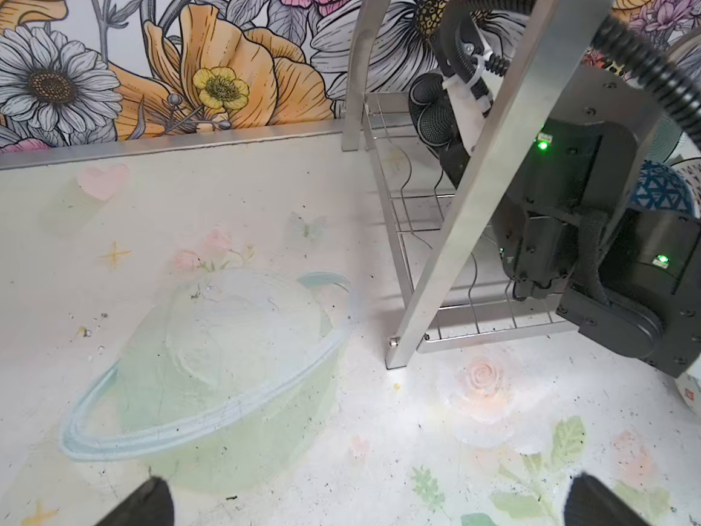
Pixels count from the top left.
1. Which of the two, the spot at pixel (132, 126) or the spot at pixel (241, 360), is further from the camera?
The spot at pixel (132, 126)
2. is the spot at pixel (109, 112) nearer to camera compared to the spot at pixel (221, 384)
Nope
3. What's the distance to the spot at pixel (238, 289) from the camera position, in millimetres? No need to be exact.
419 mm
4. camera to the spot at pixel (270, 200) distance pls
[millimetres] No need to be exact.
474 mm
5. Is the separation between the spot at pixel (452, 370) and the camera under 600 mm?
Yep
